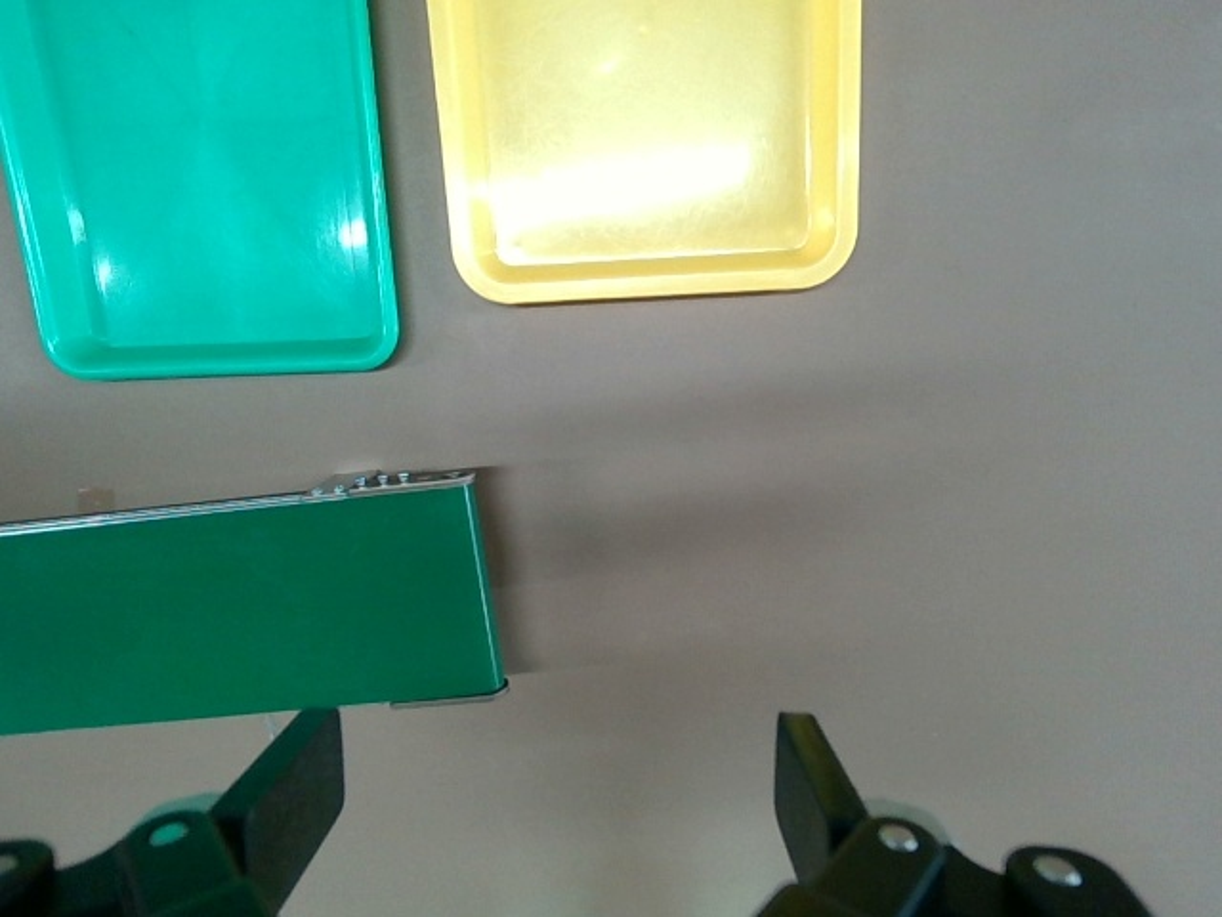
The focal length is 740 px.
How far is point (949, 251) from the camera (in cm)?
50.5
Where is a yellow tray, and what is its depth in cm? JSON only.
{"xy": [652, 268], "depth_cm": 50.2}
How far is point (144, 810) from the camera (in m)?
0.627
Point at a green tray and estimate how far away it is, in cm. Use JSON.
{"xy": [199, 344], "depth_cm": 53.2}
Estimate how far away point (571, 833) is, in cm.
62.1
